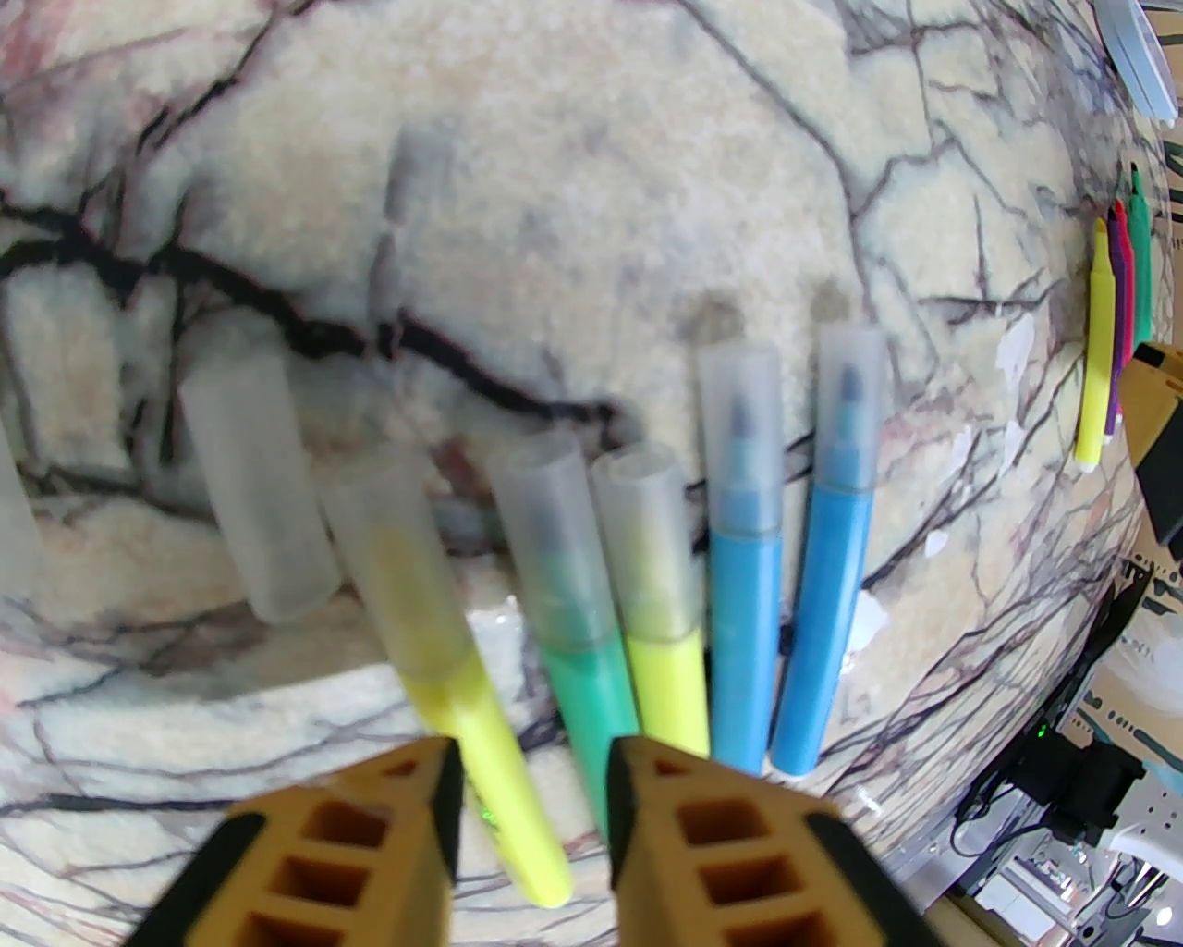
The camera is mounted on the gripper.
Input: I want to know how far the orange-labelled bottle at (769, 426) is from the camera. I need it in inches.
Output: I can't answer that: there isn't an orange-labelled bottle in the photo.
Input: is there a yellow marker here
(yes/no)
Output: Yes.
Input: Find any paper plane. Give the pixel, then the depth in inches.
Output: I'd need a view that shows the paper plane, and this one doesn't.
